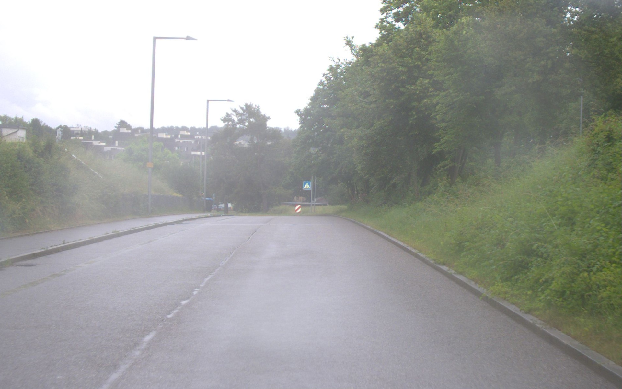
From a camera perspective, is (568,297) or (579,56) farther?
(579,56)

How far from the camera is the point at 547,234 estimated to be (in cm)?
1432

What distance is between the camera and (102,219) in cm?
3619

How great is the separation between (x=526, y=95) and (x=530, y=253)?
20.9 metres

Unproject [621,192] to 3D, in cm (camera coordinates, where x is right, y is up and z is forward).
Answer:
(413, -3, 1468)

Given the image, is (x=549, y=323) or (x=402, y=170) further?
(x=402, y=170)

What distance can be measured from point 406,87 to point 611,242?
35.7m

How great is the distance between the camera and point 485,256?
56.6 ft

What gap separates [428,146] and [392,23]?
10457 millimetres

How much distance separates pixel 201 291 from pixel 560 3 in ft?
66.8

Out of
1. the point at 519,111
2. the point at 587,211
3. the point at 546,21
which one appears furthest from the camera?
the point at 519,111

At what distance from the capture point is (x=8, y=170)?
87.5 feet

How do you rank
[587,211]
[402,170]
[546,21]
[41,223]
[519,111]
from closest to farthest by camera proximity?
[587,211] < [41,223] < [546,21] < [519,111] < [402,170]

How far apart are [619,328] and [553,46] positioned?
22.1 metres

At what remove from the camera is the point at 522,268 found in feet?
47.3

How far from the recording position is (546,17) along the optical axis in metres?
31.1

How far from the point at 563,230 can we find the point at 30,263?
1056 cm

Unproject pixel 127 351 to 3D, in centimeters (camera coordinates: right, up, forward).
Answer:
(-158, -139, 962)

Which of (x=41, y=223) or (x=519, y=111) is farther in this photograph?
(x=519, y=111)

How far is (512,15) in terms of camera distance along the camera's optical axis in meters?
33.0

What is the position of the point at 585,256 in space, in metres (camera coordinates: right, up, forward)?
(3.02, -0.71, 12.13)

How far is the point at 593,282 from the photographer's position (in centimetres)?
1103

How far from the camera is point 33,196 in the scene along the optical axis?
29.2 meters
